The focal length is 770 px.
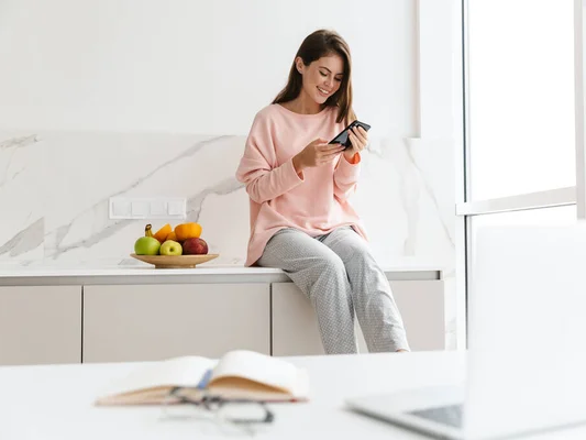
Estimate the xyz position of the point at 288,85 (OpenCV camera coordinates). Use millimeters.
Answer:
(-16, -493, 2813)

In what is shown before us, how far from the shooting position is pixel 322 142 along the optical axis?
2495mm

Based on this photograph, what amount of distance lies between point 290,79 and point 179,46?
541mm

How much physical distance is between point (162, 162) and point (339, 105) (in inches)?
28.8

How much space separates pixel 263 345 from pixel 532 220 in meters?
1.12

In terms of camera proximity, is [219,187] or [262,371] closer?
[262,371]

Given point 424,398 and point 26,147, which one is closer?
point 424,398

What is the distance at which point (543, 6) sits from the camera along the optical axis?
2673 millimetres

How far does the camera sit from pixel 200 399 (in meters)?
0.70

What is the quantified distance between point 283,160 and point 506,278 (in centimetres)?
213

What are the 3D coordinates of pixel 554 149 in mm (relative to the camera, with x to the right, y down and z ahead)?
(883, -239, 2582)

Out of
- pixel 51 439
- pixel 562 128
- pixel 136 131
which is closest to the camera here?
pixel 51 439

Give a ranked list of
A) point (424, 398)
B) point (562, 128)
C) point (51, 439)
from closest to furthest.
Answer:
point (51, 439) → point (424, 398) → point (562, 128)

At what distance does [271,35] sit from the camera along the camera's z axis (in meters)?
3.13

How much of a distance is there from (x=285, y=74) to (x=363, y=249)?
3.32ft

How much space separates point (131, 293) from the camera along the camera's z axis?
2374mm

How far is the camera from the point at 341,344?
2258 millimetres

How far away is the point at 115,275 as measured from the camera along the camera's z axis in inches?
93.9

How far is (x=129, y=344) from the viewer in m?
2.36

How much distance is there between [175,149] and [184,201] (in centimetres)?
21

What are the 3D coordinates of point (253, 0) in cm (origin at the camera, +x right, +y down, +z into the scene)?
(-16, -89, 313)

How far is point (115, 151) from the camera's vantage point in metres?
2.95

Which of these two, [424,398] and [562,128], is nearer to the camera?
[424,398]
